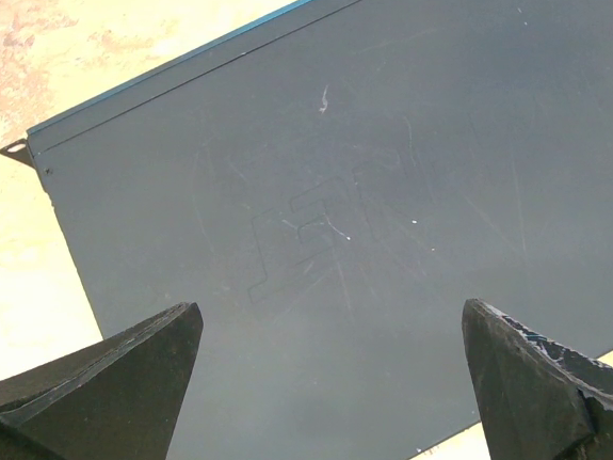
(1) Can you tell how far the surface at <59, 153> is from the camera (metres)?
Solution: Approximately 0.317 metres.
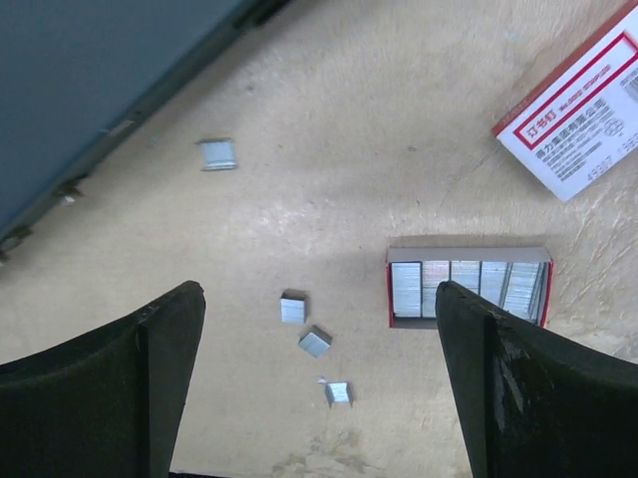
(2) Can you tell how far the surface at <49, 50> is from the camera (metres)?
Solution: Approximately 0.143 metres.
